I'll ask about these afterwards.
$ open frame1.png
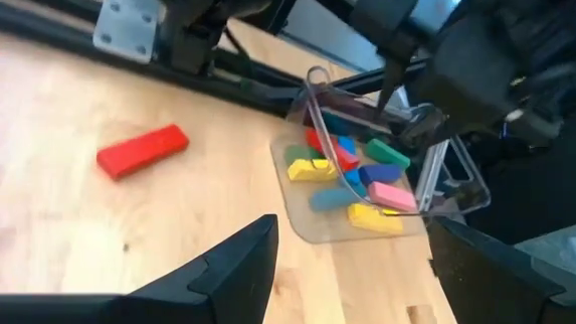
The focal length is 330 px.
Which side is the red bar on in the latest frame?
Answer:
left
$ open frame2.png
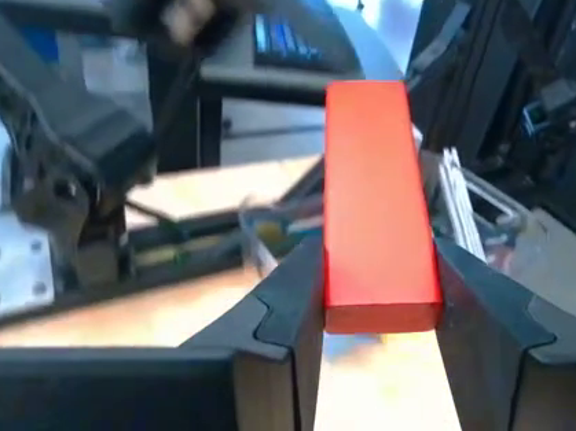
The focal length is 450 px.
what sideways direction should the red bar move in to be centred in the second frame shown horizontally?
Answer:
left
